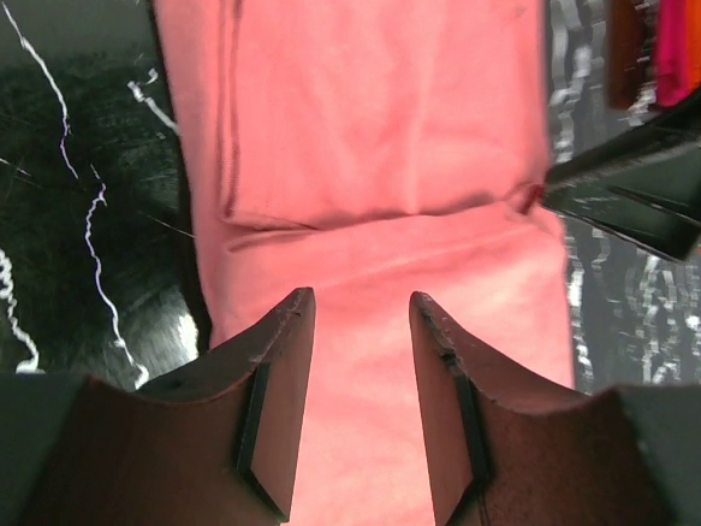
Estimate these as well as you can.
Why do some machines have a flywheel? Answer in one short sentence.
A flywheel stores rotational energy, which helps keep the machine's speed steady.
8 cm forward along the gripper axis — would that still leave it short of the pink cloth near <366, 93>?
Yes.
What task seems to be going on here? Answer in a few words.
Folding or handling a pink cloth
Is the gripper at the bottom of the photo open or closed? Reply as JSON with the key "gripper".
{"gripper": "open"}
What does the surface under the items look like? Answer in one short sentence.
It is a shiny black surface with white, marble-like veins.
